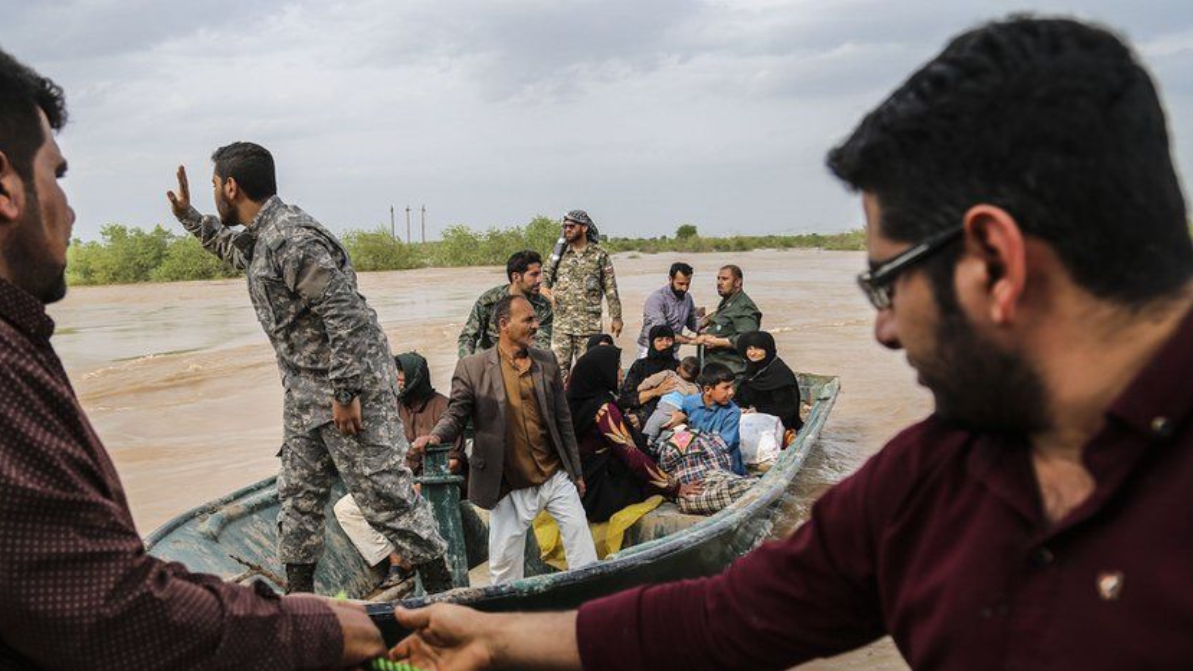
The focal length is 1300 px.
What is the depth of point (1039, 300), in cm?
203.2
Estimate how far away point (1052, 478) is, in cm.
208.0
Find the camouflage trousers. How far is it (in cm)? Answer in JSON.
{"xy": [363, 483], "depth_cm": 454.6}
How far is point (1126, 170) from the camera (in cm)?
199.1
